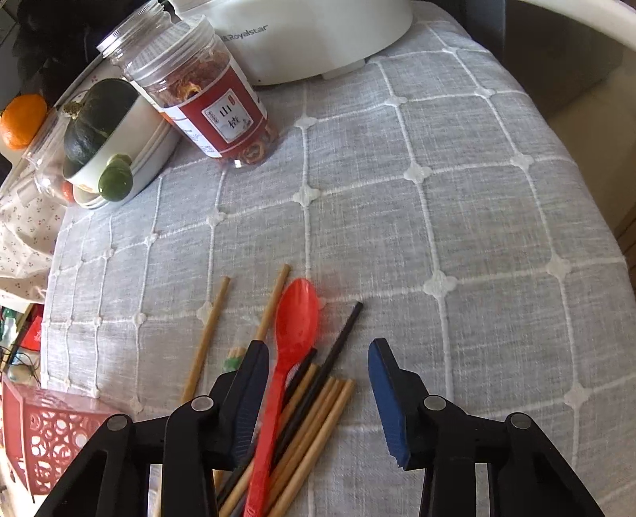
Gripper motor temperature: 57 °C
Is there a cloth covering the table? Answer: Yes, there is.
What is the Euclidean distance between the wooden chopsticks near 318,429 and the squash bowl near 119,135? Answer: approx 27.2 centimetres
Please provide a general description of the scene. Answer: A table covered with a grey checked cloth holds a red spoon and several light brown and black sticks, which lie near two black gripper fingers. Farther back are a jar with a red and white label, a white appliance, and a white bowl containing a dark green, pumpkin-like item. A pink openwork basket is visible at the left edge.
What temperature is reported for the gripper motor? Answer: 57 °C
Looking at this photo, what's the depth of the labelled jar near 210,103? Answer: Estimated at 15.2 centimetres.
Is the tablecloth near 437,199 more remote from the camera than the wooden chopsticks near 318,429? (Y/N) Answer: Y
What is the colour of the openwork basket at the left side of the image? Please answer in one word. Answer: Pink
